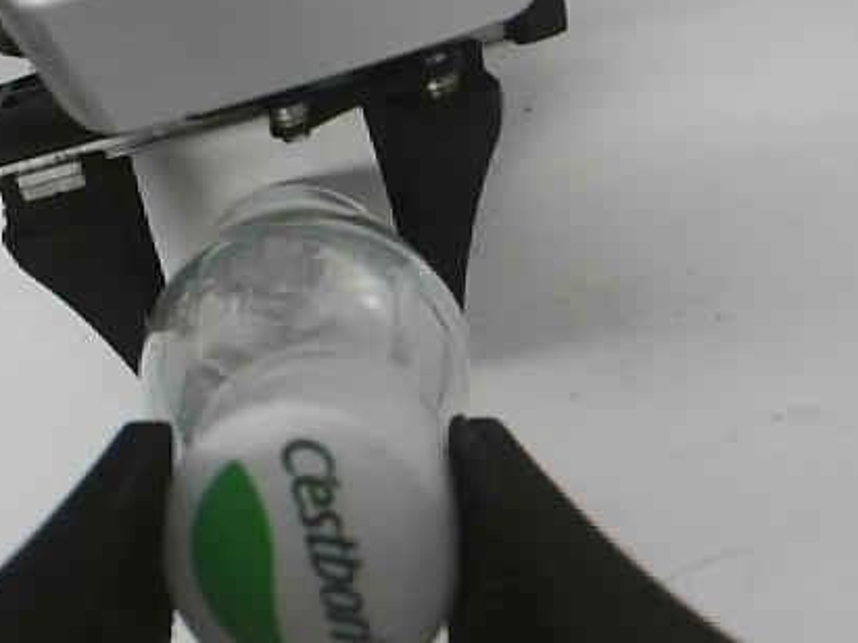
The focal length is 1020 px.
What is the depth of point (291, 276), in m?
0.16
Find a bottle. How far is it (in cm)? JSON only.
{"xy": [307, 577], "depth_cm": 9.7}
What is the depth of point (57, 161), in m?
0.21
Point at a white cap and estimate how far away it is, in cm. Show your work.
Position in the image: (312, 522)
Opposite edges: (168, 527), (456, 527)
Size in pixels = 456 - 168 = 288 px
Actual size ~ 2.8 cm
Depth = focal length * actual size / size in pixels = 1020 * 2.8 / 288 = 9.9 cm
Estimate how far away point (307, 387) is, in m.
0.10
